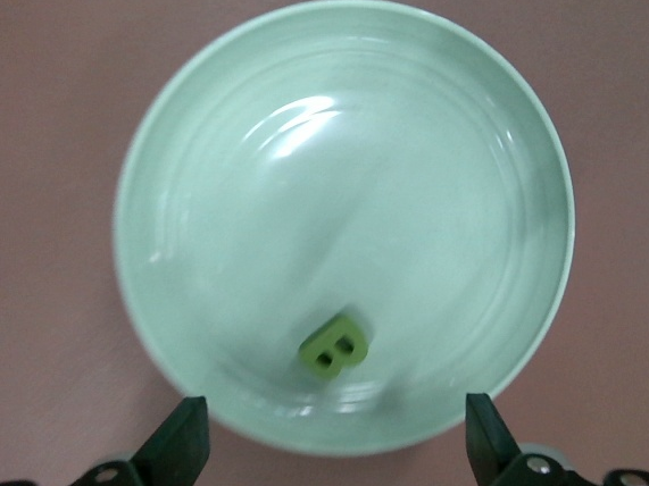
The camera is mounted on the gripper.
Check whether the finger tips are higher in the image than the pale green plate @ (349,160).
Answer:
No
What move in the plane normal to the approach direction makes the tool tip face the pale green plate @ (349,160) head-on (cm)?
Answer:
Right 0.4 cm and up 9.2 cm
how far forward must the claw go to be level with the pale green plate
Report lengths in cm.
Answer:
Roughly 5.2 cm
